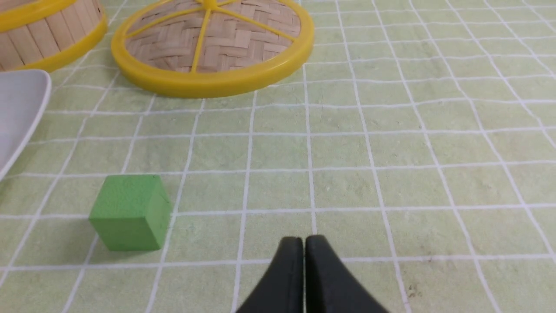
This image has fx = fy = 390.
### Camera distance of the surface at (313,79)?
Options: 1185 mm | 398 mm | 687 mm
398 mm

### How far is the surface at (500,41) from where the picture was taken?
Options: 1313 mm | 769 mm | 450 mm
450 mm

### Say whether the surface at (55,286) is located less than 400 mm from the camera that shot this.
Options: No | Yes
Yes

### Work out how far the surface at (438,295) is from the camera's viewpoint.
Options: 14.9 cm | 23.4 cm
23.4 cm

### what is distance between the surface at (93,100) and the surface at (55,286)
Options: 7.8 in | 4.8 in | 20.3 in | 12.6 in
7.8 in

